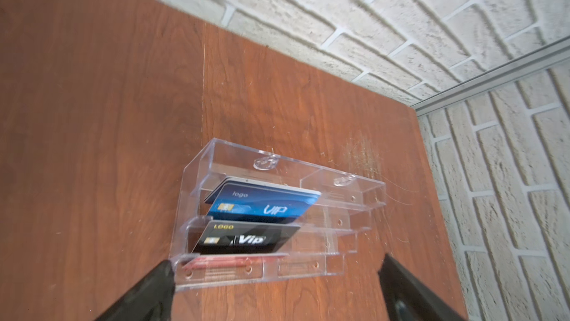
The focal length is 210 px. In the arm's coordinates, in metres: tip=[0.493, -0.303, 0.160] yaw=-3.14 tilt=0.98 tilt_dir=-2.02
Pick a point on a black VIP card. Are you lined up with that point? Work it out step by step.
Black VIP card: pixel (228, 237)
Going straight down, the gripper lands at: (208, 251)
Error right in the image: about 0.011 m
Error up in the image: about 0.010 m
Image right, in the arm's axes = (cos(yaw), sin(yaw)) = (cos(-3.14), sin(-3.14)) = (-1.000, -0.002)
Image up, in the arm's axes = (-sin(yaw), cos(yaw)) = (0.002, -1.000)
Move = error right * image right + error up * image up = 0.011 * (-1.000, -0.002) + 0.010 * (0.002, -1.000) = (-0.011, -0.010) m
New position = tip + move = (0.493, -0.303) + (-0.011, -0.010) = (0.482, -0.313) m
Distance to move = sqrt((-0.011)^2 + (-0.010)^2) = 0.015 m
Lined up (within 0.02 m)? 0.015 < 0.02, so yes
